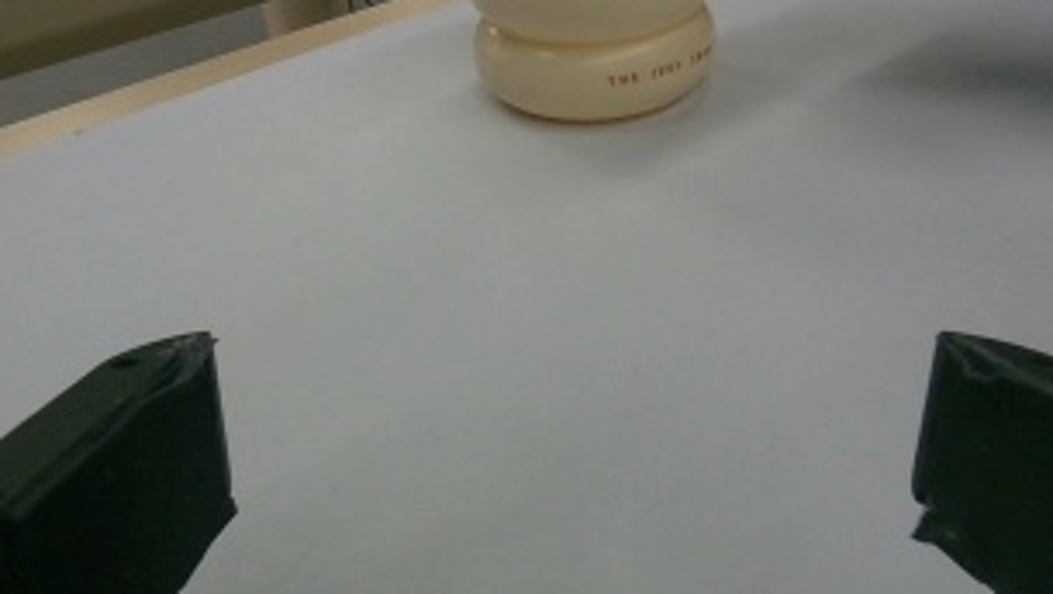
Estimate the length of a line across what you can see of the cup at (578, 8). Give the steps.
True size: about 9.0 cm
Opposite edges: (478, 8), (706, 8)
Size in the image = 706 - 478 = 228 px
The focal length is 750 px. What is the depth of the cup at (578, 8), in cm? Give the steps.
Depth = focal length * true size / size in the image = 750 * 9.0 / 228 = 29.6 cm
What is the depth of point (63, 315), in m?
0.243
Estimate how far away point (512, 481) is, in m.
0.181
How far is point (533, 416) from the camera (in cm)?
19.6
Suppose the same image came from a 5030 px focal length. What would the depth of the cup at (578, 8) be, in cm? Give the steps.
Depth = focal length * true size / size in the image = 5030 * 9.0 / 228 = 198.6 cm
